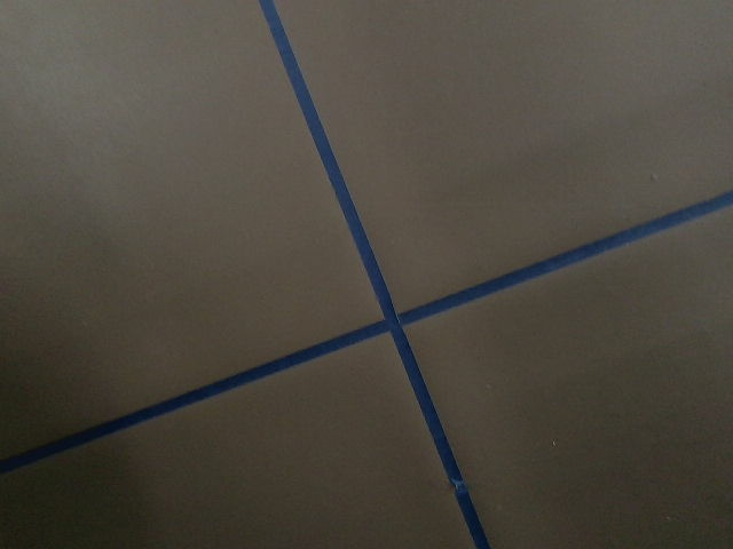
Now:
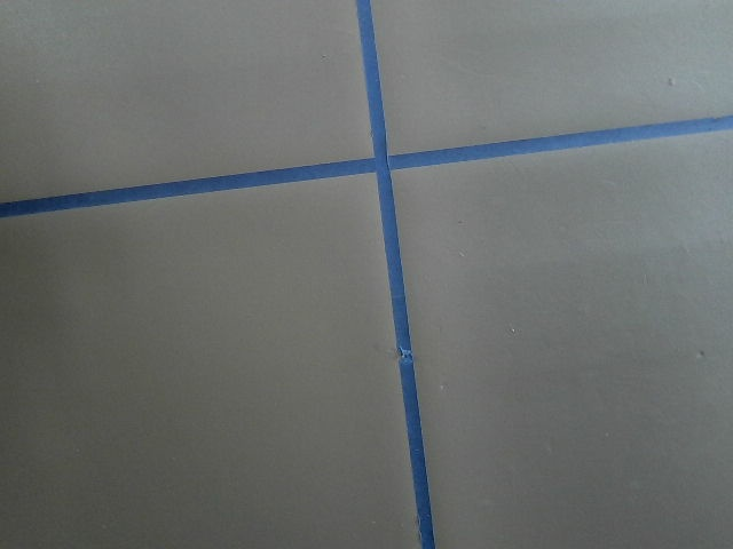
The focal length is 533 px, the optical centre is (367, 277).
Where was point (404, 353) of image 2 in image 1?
[457, 484]
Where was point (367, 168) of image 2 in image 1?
[381, 330]
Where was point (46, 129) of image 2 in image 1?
[105, 360]
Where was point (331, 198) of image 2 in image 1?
[357, 363]
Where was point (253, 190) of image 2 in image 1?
[288, 371]
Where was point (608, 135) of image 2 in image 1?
[602, 244]
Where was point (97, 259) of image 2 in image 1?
[175, 457]
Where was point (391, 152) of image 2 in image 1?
[398, 311]
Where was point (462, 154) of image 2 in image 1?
[465, 296]
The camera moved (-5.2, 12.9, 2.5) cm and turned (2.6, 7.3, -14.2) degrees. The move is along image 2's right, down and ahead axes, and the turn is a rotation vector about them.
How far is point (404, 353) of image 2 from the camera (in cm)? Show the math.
Same point in image 1: (457, 484)
Lens distortion: small
Corrected for the turn = (457, 484) rotated by (-2.6, -7.3, 14.2) degrees = (333, 518)
Shift in y = 518 − 353 = 165 px
Pixels from centre = 518 − 277 = 241 px
Depth = (focal length × move down − pixels from centre × move ahead) / shift = (533 × 12.9 − 241 × 2.5) / 165 = (6875.7 − 602.5) / 165 = 6273.2 / 165 = 38.0 cm
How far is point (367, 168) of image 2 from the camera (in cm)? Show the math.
Same point in image 1: (381, 330)
Lens distortion: small
Corrected for the turn = (381, 330) rotated by (-2.6, -7.3, 14.2) degrees = (297, 348)
Shift in y = 348 − 168 = 180 px
Pixels from centre = 348 − 277 = 71 px
Depth = (focal length × move down − pixels from centre × move ahead) / shift = (533 × 12.9 − 71 × 2.5) / 180 = (6875.7 − 177.5) / 180 = 6698.2 / 180 = 37.2 cm
